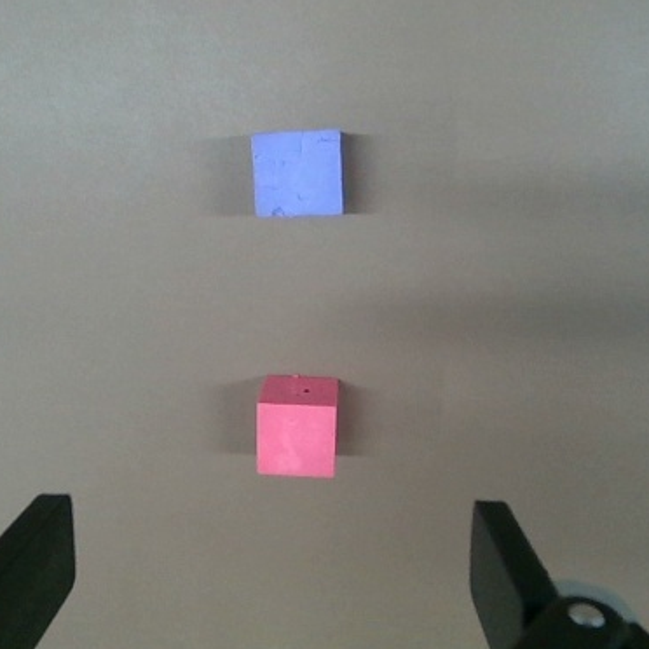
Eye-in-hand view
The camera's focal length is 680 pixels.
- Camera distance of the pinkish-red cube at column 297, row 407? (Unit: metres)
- Roughly 0.512 m.
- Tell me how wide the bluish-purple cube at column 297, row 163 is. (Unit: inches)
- Roughly 2.4 in.
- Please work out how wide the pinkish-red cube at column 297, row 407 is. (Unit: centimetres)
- Roughly 6.1 cm.
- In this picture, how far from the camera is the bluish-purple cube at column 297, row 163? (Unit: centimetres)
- Roughly 46.9 cm.
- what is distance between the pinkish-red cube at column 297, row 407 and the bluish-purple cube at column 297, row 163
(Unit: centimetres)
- Roughly 18.2 cm.
